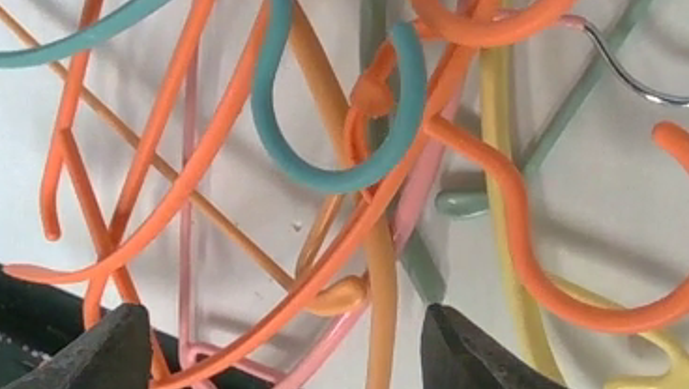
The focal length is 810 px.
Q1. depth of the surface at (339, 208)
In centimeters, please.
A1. Its depth is about 30.3 centimeters.

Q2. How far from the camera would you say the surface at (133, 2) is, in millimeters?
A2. It's about 269 millimeters away.

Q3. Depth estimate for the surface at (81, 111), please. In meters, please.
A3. Roughly 0.371 meters.

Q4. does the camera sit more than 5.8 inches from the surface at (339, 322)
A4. yes

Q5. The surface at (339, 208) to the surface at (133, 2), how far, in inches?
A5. Looks like 4.1 inches.

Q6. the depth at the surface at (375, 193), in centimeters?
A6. I'd estimate 25.2 centimeters.

